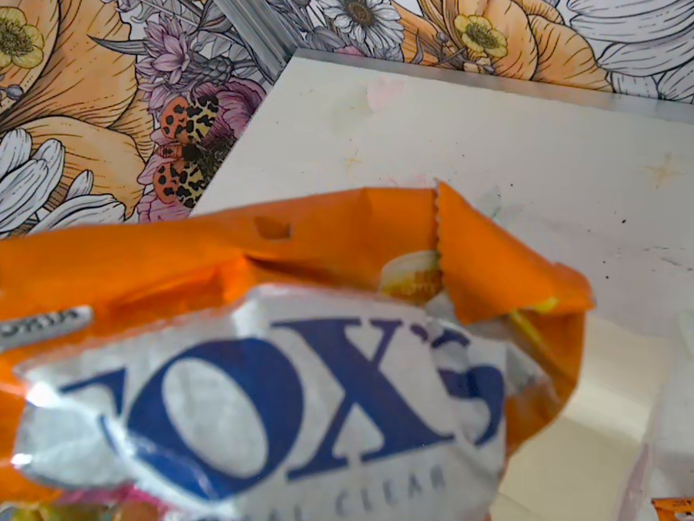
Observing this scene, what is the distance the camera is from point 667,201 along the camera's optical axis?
41.0 cm

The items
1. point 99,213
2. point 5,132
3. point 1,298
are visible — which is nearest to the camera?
point 1,298

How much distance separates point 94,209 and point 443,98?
1.477 ft

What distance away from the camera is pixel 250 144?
2.342 feet

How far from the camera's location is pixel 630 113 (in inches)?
18.07

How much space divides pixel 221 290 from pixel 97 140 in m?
0.67

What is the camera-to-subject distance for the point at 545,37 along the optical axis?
19.02 inches

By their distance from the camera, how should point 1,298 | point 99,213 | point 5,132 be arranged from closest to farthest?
1. point 1,298
2. point 5,132
3. point 99,213

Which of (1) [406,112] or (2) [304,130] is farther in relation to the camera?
(2) [304,130]

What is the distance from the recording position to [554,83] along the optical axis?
0.53 meters

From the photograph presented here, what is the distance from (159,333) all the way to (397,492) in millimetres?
35

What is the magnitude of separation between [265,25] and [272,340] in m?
0.77

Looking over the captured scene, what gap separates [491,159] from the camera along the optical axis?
51.5 cm

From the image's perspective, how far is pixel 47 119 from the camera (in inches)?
24.51

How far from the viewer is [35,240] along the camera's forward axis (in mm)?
79

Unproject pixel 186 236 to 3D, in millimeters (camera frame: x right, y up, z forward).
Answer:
(-22, 4, 79)

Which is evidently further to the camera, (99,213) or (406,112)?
(99,213)

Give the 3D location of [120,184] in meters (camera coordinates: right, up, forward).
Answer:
(-0.283, 0.094, 0.707)

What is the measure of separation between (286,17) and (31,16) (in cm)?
30.4

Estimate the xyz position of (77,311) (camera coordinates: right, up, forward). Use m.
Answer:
(-0.035, -0.006, 0.075)

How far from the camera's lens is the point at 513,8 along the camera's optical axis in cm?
47.4
